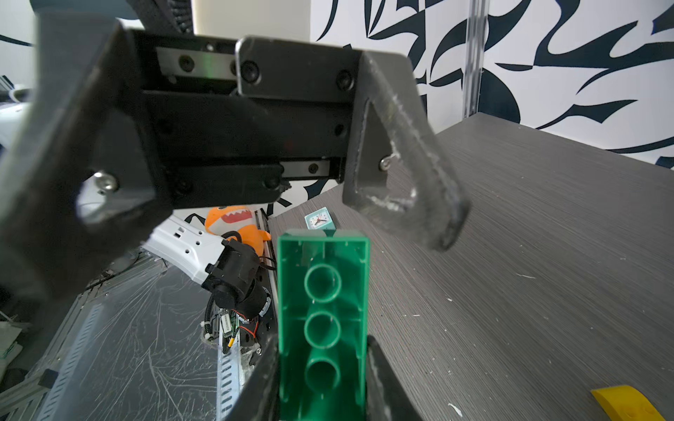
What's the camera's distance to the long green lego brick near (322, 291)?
That's 7.9 centimetres.
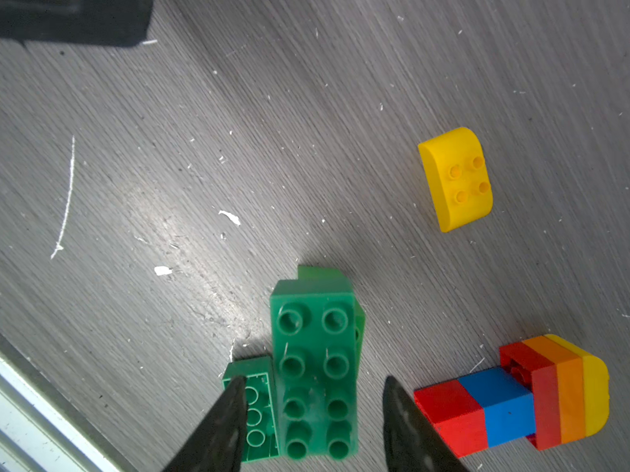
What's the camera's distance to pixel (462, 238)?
That's 19.7 centimetres.
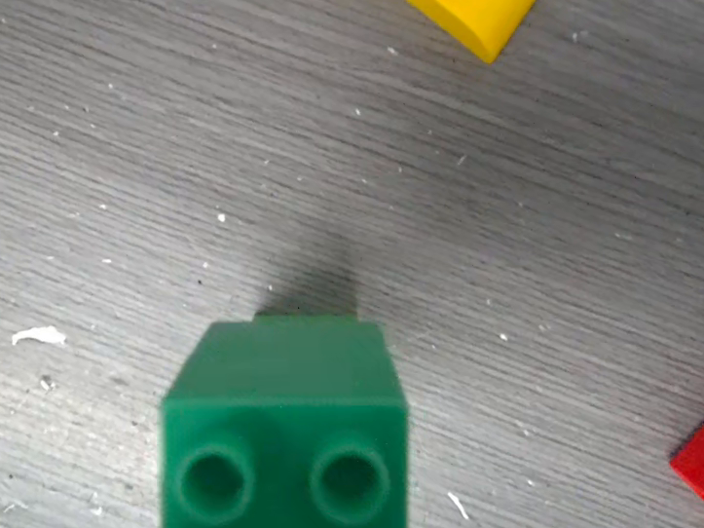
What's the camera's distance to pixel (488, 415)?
That's 20.2 centimetres.
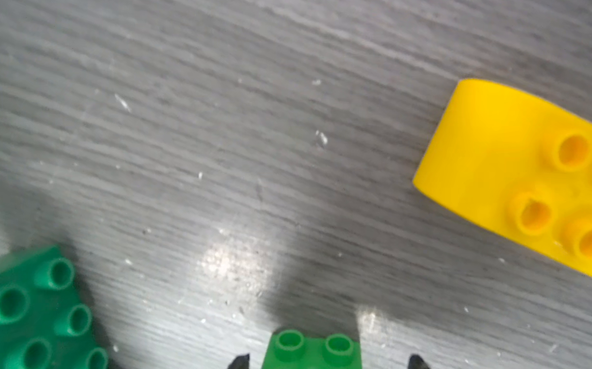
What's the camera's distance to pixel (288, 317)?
That's 11.2 centimetres.
